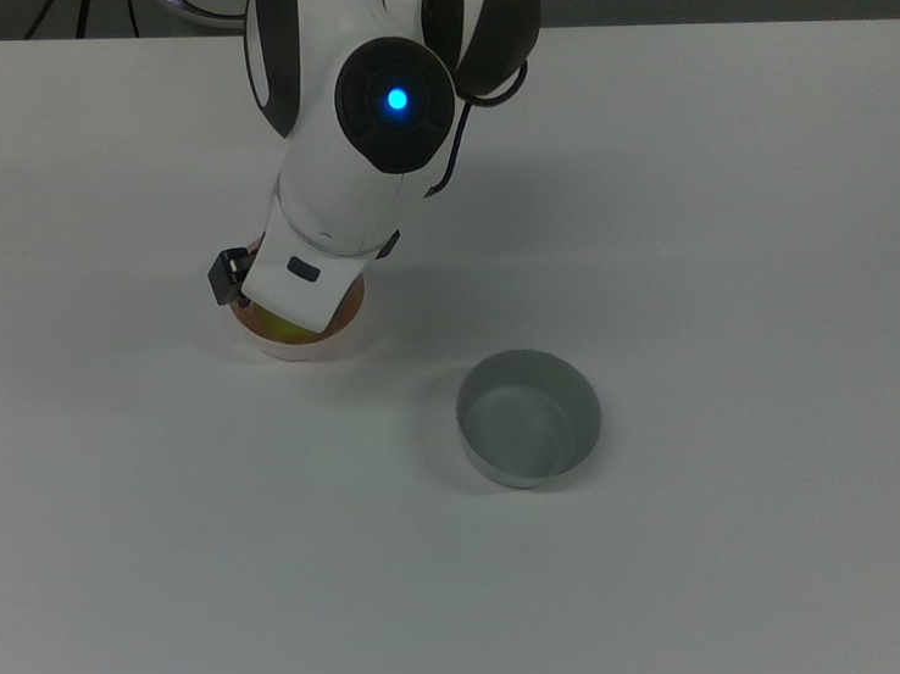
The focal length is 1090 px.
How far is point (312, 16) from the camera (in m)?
0.61
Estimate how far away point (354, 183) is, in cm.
60.4
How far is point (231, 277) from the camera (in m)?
0.81
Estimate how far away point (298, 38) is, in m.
0.62
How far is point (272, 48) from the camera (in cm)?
63.1
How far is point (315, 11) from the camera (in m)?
0.61
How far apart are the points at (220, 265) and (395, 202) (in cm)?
23.3
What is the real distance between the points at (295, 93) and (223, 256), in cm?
20.4
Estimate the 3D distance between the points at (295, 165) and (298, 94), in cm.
4.0
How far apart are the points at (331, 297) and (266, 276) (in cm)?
4.5
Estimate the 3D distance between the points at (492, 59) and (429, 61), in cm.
8.6
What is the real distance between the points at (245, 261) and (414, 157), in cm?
24.7
